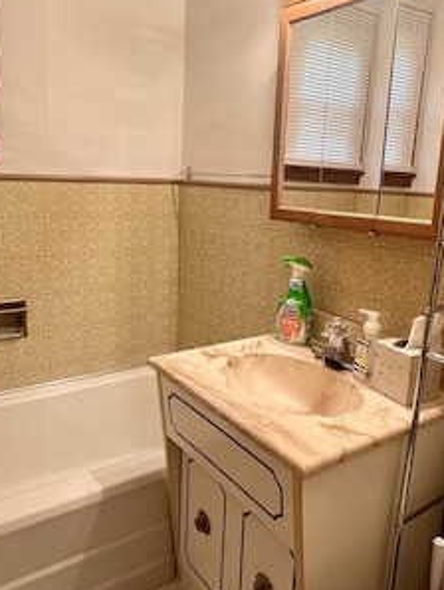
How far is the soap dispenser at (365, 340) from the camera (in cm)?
132.9
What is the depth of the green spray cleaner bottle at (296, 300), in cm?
158.4
